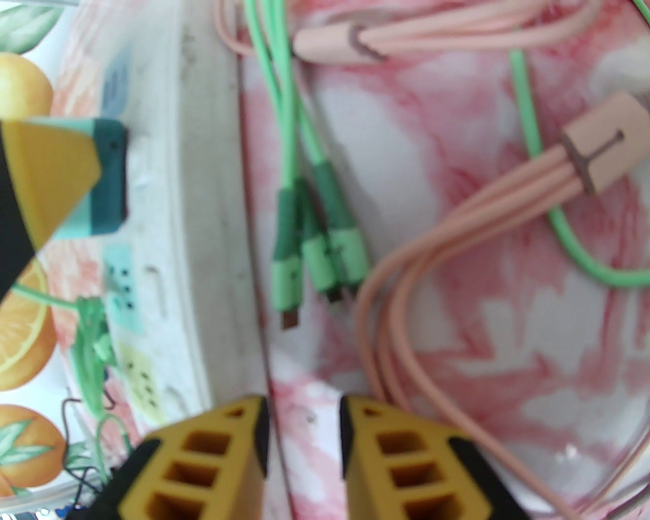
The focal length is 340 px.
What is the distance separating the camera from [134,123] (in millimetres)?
99

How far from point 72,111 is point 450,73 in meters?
0.339

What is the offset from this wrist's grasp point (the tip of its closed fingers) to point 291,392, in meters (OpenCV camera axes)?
(-0.007, 0.001, 0.019)

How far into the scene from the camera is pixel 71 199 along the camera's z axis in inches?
3.08

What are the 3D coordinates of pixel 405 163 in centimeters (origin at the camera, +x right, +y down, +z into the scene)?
(2.5, -2.0, 7.9)

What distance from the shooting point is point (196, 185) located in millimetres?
91

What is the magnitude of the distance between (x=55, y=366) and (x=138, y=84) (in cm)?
62.7

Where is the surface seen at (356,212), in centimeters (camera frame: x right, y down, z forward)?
(1.4, -0.9, 8.8)

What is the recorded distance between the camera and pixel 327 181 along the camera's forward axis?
0.277 feet

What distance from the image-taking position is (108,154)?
9.6cm

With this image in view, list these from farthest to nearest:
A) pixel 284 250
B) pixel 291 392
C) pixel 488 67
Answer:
pixel 291 392 > pixel 284 250 > pixel 488 67

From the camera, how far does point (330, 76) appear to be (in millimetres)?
88

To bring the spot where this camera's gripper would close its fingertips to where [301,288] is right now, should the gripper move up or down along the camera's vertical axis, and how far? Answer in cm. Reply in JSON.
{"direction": "up", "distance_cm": 3.8}

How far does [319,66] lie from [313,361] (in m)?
0.089

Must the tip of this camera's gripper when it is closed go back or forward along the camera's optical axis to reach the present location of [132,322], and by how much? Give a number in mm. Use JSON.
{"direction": "forward", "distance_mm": 23}

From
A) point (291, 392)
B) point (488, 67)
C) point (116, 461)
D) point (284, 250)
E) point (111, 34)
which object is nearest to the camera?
point (488, 67)

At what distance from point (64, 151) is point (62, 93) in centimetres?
36.4

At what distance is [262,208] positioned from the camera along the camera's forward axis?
0.354 ft

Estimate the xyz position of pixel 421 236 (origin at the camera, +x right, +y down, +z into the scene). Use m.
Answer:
(0.025, -0.002, 0.071)

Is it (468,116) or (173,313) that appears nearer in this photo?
(468,116)

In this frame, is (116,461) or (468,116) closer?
(468,116)

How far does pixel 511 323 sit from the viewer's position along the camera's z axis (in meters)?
0.066

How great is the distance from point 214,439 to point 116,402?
0.829 ft

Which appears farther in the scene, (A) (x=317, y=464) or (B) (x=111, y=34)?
(B) (x=111, y=34)

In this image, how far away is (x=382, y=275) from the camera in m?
0.078

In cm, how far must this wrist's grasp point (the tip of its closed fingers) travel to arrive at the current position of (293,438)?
3.2

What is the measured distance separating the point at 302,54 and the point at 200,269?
0.065m
